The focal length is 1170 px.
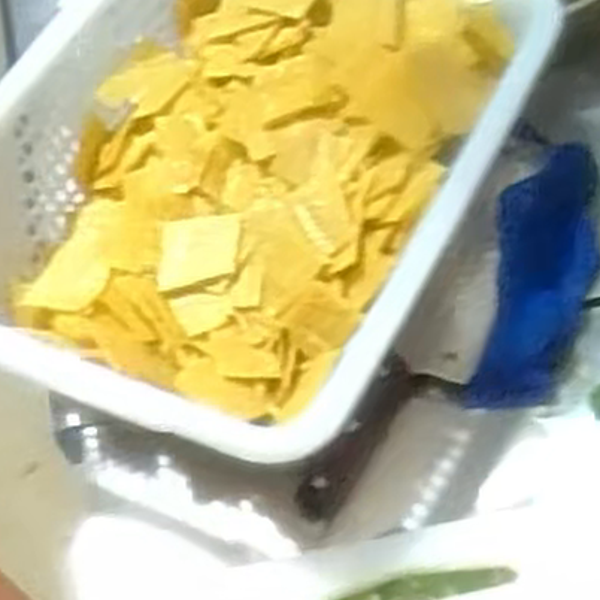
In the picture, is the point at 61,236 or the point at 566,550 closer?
the point at 566,550

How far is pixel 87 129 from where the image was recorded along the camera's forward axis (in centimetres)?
80.5

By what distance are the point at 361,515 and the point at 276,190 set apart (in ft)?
0.644

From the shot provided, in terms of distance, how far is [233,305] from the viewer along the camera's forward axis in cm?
68.6

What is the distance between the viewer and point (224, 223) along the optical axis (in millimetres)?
702

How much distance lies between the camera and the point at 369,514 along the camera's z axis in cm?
66.3

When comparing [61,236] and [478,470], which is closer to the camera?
[478,470]

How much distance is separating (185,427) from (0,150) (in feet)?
0.804

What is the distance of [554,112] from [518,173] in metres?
0.085

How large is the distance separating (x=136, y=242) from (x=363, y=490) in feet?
0.666

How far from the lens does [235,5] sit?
814 millimetres

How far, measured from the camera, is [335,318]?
0.651 meters

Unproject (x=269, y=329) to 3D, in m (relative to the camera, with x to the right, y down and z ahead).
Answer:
(-0.017, 0.017, 0.675)

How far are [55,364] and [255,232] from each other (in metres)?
0.148

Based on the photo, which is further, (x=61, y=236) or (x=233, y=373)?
(x=61, y=236)

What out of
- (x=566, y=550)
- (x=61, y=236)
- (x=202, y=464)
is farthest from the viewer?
(x=61, y=236)

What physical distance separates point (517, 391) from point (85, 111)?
34.5 centimetres

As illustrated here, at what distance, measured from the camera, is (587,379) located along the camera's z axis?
711 mm

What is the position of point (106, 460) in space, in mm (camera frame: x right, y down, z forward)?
(-119, 100, 730)

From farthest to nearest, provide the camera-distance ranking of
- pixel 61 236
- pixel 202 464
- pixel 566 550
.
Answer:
1. pixel 61 236
2. pixel 202 464
3. pixel 566 550

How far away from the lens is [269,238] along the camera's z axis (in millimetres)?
687

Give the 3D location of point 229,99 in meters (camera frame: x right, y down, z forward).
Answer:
(-0.045, -0.128, 0.774)

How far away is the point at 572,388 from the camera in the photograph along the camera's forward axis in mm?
704
